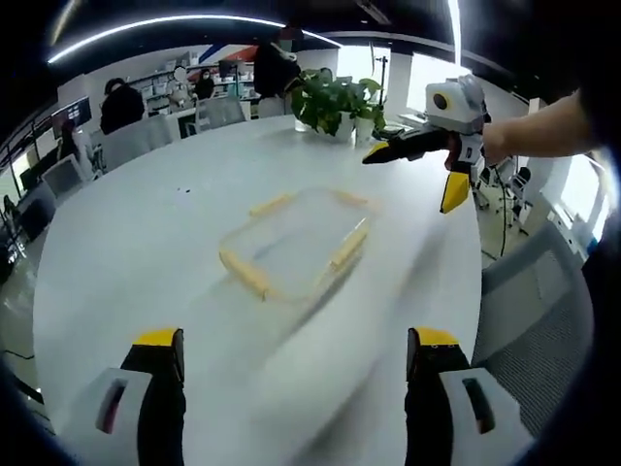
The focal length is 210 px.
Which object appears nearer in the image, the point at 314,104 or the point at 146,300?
the point at 146,300

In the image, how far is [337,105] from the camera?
23.16 inches

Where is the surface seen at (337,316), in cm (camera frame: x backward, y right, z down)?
(-21.5, 3.6, 9.0)

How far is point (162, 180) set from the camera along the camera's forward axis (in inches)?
18.33

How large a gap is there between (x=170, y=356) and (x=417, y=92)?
616.0cm

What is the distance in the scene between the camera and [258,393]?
0.476 feet

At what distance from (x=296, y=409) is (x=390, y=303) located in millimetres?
162

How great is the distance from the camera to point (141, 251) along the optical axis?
0.264 m

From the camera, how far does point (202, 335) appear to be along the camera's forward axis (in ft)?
0.602

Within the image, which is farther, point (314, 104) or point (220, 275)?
point (314, 104)

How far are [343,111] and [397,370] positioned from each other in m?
0.737

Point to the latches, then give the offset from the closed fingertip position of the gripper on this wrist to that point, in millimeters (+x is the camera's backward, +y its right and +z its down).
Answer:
(245,274), offset (-44, -48, -17)

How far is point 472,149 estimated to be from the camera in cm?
16.5

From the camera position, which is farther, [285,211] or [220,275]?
[285,211]

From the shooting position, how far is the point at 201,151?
63.2cm

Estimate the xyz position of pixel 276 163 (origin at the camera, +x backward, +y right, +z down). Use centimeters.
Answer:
(-52.9, -7.8, -19.4)

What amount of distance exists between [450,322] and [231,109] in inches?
104.21

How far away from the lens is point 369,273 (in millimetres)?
262

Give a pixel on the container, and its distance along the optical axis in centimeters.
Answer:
(296,250), 28.8 centimeters
